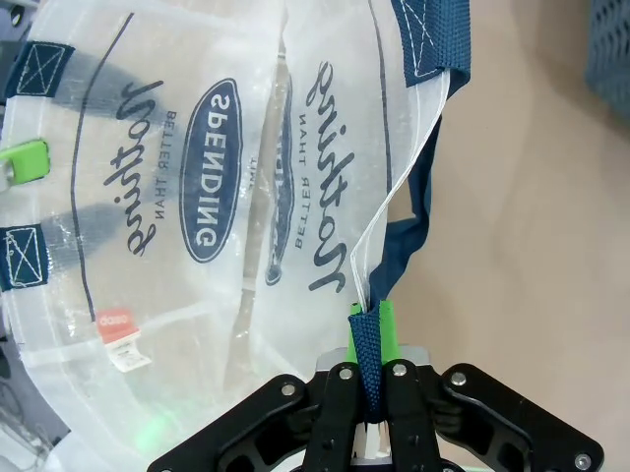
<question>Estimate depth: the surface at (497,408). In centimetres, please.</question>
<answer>I'd say 7.8 centimetres.</answer>
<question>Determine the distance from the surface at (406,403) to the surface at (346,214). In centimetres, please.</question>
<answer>My estimate is 8.7 centimetres.</answer>
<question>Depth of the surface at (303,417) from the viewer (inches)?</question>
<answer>3.7 inches, roughly.</answer>
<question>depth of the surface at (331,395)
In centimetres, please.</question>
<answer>About 9.2 centimetres.</answer>
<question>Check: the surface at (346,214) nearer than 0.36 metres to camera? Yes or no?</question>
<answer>Yes.</answer>
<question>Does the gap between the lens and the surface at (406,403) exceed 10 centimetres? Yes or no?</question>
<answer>No.</answer>
